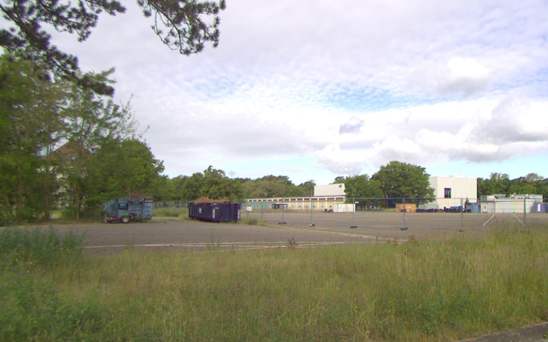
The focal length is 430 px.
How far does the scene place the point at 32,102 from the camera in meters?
27.2

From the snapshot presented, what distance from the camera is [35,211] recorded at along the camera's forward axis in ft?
97.4

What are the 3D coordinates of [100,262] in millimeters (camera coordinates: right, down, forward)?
(-3301, 1688, 8343)

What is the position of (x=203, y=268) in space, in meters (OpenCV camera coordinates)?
(-1.25, 1.68, 7.66)

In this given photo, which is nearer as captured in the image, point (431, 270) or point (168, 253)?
point (431, 270)

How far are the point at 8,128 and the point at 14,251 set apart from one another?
70.2 ft

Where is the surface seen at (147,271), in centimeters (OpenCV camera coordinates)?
(-217, 167, 747)

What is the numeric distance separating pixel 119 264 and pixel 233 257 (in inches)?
85.7

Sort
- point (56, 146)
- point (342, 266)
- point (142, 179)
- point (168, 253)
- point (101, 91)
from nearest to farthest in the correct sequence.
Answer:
point (342, 266) → point (168, 253) → point (101, 91) → point (56, 146) → point (142, 179)

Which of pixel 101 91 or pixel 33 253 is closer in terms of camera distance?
pixel 33 253

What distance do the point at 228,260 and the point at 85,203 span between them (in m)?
24.4

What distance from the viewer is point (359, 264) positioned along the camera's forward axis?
8101mm

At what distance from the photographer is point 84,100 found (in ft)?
93.6

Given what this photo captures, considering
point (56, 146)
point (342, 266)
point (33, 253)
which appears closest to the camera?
point (33, 253)

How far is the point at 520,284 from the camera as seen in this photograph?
6.51 meters

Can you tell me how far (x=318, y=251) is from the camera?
9278 millimetres

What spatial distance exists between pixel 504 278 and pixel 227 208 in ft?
97.5

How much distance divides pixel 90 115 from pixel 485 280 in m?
27.2

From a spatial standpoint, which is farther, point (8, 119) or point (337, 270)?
point (8, 119)

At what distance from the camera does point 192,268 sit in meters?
7.56

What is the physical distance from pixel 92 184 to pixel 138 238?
15356 mm

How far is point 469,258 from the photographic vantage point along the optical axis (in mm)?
7456

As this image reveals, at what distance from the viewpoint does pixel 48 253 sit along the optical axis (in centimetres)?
712
